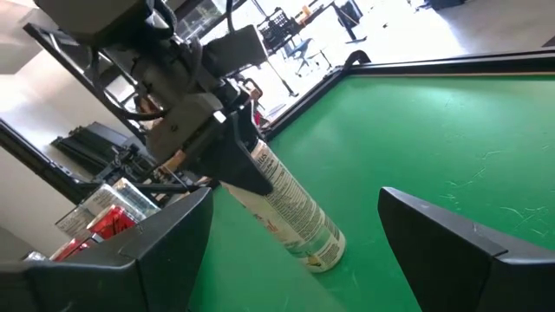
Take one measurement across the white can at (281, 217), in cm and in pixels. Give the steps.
Physical size ≈ 5.4 cm
Opposite edges: (268, 231), (306, 193)
Size in the image = √((306 − 268)² + (231 − 193)²) = 54 px
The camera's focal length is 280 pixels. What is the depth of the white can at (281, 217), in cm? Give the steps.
Distance = focal length × physical size / size in the image = 280 × 5.4 / 54 = 28.0 cm
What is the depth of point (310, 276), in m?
0.321
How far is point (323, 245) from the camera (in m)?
0.299
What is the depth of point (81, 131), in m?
2.525
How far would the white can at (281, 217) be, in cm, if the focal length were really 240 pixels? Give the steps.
Distance = focal length × physical size / size in the image = 240 × 5.4 / 54 = 24.0 cm
